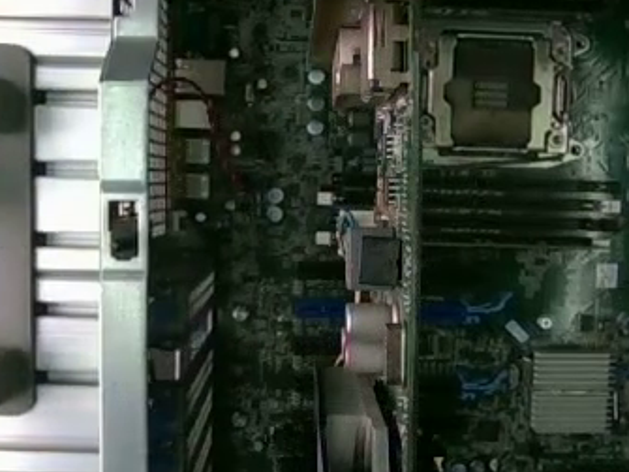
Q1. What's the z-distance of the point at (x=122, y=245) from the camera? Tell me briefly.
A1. About 0.248 m.

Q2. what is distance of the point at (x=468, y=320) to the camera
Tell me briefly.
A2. I'd estimate 0.398 m.

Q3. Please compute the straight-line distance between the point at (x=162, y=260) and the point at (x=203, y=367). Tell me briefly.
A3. Roughly 0.068 m.

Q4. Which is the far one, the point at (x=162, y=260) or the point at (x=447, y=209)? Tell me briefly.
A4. The point at (x=447, y=209) is further.

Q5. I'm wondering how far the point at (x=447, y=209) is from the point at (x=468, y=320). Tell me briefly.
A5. approx 0.061 m

